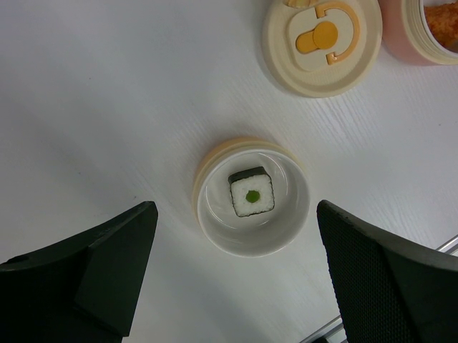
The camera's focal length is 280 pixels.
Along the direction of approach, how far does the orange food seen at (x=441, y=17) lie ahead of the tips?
7 in.

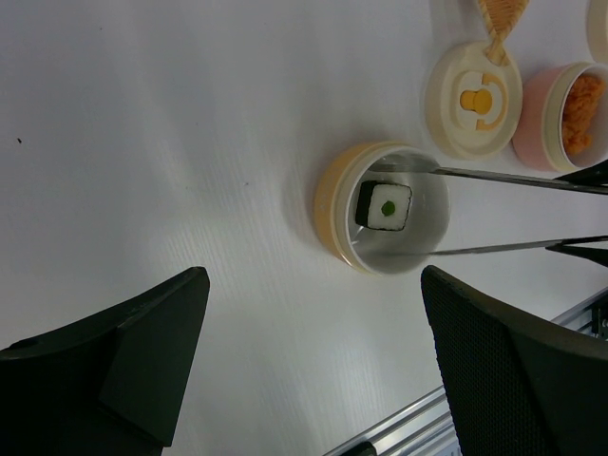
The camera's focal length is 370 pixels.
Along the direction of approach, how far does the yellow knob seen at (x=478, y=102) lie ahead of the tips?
10 in.

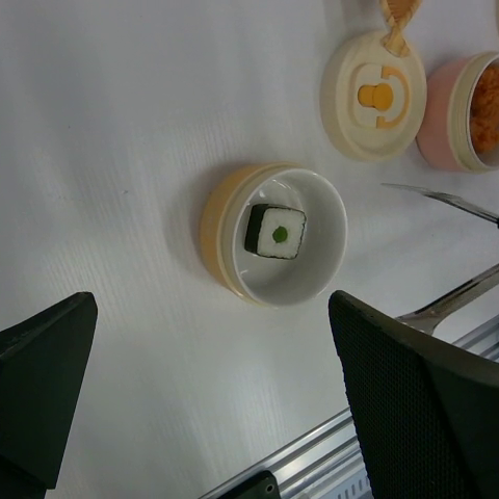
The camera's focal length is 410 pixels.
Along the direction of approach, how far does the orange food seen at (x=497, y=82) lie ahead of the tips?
12 in.

